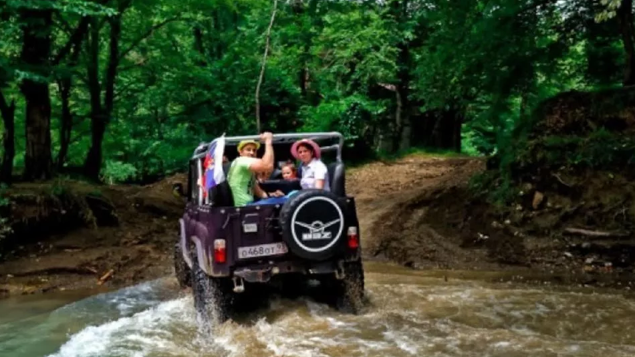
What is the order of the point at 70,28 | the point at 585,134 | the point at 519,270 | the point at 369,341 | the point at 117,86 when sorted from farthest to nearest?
the point at 117,86, the point at 70,28, the point at 585,134, the point at 519,270, the point at 369,341

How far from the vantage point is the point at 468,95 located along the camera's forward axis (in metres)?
14.5

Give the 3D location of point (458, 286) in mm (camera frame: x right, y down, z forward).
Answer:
(1850, 1427, 7502)

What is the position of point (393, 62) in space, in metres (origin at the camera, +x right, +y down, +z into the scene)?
(2.54, -3.92, 19.00)

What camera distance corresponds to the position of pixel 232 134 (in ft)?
58.9

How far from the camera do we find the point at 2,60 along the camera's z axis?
8.13 metres

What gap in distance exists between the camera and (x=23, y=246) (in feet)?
30.1

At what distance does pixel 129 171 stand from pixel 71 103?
2.77 meters

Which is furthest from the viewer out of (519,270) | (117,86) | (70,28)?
(117,86)

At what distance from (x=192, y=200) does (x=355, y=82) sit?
13.8 meters

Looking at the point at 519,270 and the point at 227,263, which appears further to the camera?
the point at 519,270

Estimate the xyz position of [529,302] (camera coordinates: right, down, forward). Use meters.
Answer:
(2.44, 1.43, 6.59)

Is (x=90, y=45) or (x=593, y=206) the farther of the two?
(x=90, y=45)

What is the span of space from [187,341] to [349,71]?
15350 mm

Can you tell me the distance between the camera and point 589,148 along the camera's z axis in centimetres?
947

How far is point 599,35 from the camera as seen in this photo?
11200mm

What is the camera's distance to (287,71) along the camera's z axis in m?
20.2

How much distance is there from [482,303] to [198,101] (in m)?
12.8

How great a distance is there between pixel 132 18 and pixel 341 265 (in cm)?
1295

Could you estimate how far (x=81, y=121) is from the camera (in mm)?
16812

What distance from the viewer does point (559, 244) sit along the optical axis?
350 inches

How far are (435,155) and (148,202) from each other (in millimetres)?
11922

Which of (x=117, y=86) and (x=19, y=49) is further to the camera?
(x=117, y=86)
